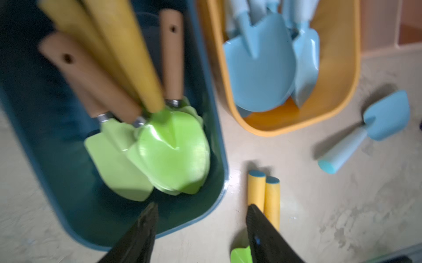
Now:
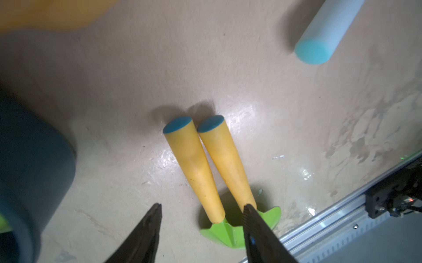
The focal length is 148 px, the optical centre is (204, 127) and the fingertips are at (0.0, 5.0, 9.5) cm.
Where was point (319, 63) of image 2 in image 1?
[328, 172]
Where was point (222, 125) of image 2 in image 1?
[278, 184]
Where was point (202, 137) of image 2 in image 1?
[267, 185]
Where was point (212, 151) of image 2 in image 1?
[269, 195]
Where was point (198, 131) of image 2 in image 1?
[266, 181]
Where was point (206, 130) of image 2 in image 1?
[269, 182]
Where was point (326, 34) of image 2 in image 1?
[335, 162]
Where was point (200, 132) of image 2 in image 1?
[266, 182]
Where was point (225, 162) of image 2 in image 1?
[273, 204]
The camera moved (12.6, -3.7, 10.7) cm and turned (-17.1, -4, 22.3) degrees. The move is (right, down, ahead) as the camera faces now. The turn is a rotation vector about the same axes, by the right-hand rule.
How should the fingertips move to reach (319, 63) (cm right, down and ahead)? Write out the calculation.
In image 1: (328, 172)
Lens distortion: small
With the camera's turn undone = (328, 172) rotated by (17.1, 4, -22.3) degrees = (347, 74)
Disparity in x = 347 − 319 = 28 px
Pixels from centre = 347 − 204 = 143 px
Depth = (focal length × move right − pixels from centre × move ahead) ÷ disparity = (148 × 12.6 − 143 × 10.7) ÷ 28 = (1864.8 − 1530.1) ÷ 28 = 334.7 ÷ 28 = 12.0 cm
Right of the camera ≈ 9.4 cm
Down from the camera ≈ -5.0 cm
Offset = (right, down, depth) − fingertips = (9.4, -5.0, 12.0) − (0.0, 5.0, 9.5) = (9.4, -10.0, 2.5) cm
Between the fingers? no
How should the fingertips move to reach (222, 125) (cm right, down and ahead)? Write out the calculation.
In image 1: (278, 184)
Lens distortion: small
With the camera's turn undone = (278, 184) rotated by (17.1, 4, -22.3) degrees = (296, 106)
Disparity in x = 296 − 222 = 74 px
Pixels from centre = 296 − 204 = 92 px
Depth = (focal length × move right − pixels from centre × move ahead) ÷ disparity = (148 × 12.6 − 92 × 10.7) ÷ 74 = (1864.8 − 984.4) ÷ 74 = 880.4 ÷ 74 = 11.9 cm
Right of the camera = (x − centre x) × depth ÷ focal length = (222 − 204) × 11.9 ÷ 148 = 1.4 cm
Down from the camera = (y − centre y) × depth ÷ focal length = (125 − 127) × 11.9 ÷ 148 = -0.2 cm
Offset = (right, down, depth) − fingertips = (1.4, -0.2, 11.9) − (0.0, 5.0, 9.5) = (1.4, -5.2, 2.4) cm
Between the fingers? no
